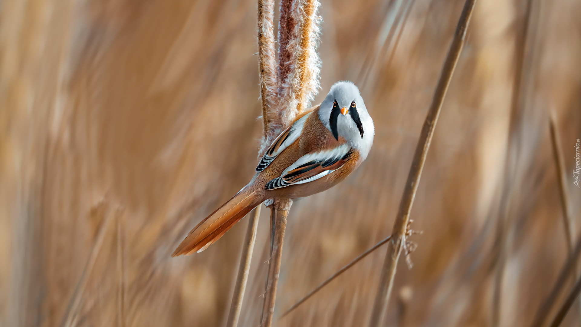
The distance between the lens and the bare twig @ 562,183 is 0.263 meters.
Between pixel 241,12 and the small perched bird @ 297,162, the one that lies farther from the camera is pixel 241,12.
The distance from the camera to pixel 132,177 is 0.312 meters.
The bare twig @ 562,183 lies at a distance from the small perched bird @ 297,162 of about 0.173 meters.
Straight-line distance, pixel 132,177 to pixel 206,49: 0.114 meters.
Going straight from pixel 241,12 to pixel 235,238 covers 0.186 meters.
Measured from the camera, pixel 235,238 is 0.347 meters away.
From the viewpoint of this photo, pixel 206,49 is 0.317 meters away.
